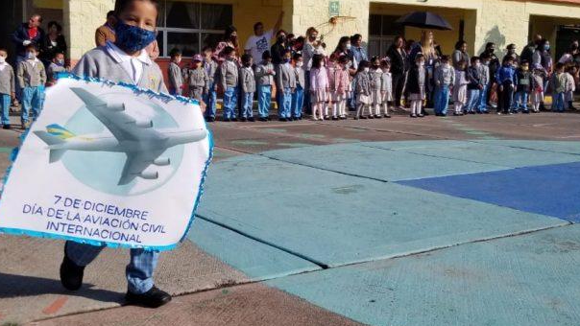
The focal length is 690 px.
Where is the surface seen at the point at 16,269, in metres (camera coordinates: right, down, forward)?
(-1.67, 0.66, 4.13)

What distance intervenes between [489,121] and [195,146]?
1332 centimetres

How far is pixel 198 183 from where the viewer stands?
3.59m

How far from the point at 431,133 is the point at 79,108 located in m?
9.88

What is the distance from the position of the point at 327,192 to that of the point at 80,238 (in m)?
3.63

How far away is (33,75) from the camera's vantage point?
1183cm

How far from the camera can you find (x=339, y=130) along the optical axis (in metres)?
12.7

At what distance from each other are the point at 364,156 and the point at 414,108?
770 centimetres

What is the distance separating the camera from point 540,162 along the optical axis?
9.03 meters

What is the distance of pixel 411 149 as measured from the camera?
10.1 m

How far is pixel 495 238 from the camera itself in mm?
5306

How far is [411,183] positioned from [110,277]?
4.01 meters

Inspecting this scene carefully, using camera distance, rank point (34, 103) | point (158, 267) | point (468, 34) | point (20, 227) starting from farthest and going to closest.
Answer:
point (468, 34)
point (34, 103)
point (158, 267)
point (20, 227)

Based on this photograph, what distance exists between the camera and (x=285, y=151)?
374 inches

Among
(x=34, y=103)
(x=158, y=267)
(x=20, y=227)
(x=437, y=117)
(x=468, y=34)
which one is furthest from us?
(x=468, y=34)

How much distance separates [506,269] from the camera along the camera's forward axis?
4.56 meters

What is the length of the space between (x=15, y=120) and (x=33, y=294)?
10.1 metres

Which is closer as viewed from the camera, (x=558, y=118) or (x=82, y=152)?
(x=82, y=152)

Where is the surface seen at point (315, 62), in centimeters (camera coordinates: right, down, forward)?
(55, -220, 1515)

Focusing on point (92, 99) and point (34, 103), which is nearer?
point (92, 99)

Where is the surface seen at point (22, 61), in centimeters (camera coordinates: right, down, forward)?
(-470, -178, 1177)

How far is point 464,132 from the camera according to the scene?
42.2 feet

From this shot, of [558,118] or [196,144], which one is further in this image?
[558,118]
